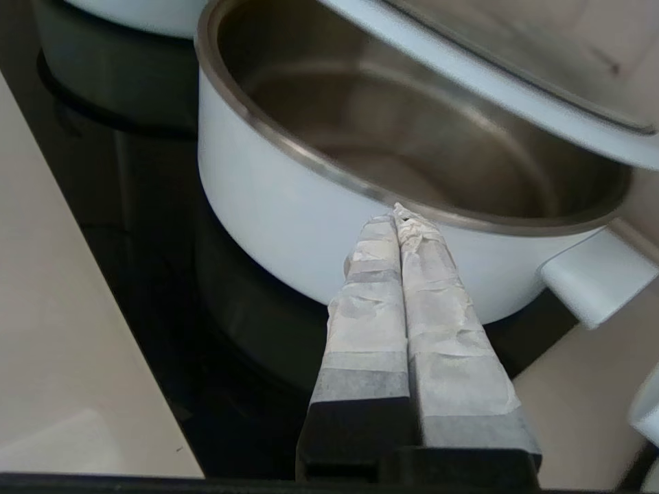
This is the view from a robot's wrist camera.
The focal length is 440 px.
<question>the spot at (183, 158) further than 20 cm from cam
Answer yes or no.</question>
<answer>yes</answer>
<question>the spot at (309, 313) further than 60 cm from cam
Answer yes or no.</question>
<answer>no</answer>
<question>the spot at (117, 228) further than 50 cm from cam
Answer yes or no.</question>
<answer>no</answer>
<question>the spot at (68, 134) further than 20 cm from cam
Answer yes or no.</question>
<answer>yes</answer>
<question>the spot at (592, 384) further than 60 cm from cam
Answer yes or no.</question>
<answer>no</answer>
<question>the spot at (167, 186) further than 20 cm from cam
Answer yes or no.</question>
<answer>yes</answer>
